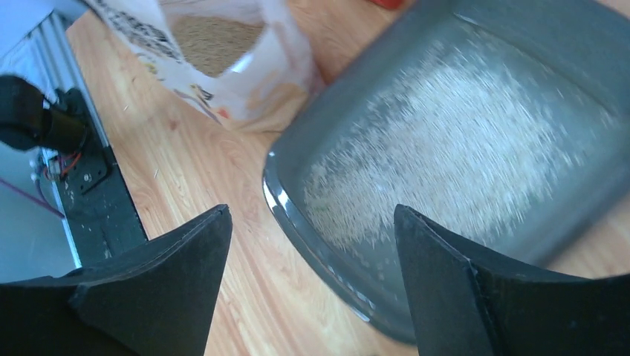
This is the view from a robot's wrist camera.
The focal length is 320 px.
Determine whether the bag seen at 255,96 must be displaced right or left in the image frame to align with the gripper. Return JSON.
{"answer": "right"}
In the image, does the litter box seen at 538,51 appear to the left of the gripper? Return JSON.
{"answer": false}
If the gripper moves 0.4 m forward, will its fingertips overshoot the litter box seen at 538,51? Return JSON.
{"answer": true}
